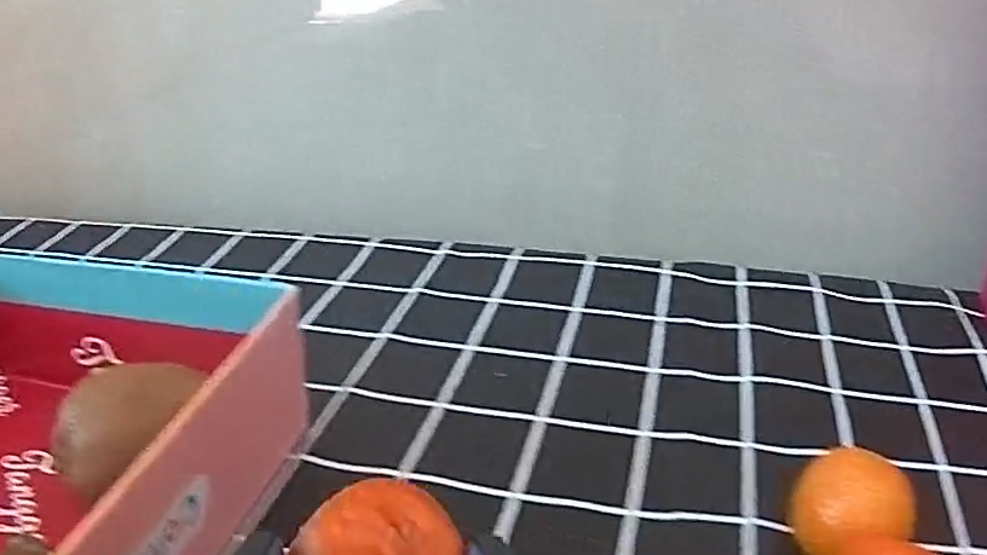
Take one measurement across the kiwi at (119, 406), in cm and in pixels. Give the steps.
Physical size ≈ 4.7 cm
Edge pixels: (59, 474), (158, 363)
Size in the image = sqrt((158 - 59)^2 + (474 - 363)^2) = 149 px
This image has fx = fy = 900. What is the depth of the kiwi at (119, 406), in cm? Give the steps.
Distance from the camera = focal length * physical size / size in the image = 900 * 4.7 / 149 = 28.4 cm
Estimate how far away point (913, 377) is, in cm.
32.8
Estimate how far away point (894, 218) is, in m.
0.421
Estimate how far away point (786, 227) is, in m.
0.445
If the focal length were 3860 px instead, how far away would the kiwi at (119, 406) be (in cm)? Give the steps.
Distance from the camera = focal length * physical size / size in the image = 3860 * 4.7 / 149 = 121.8 cm
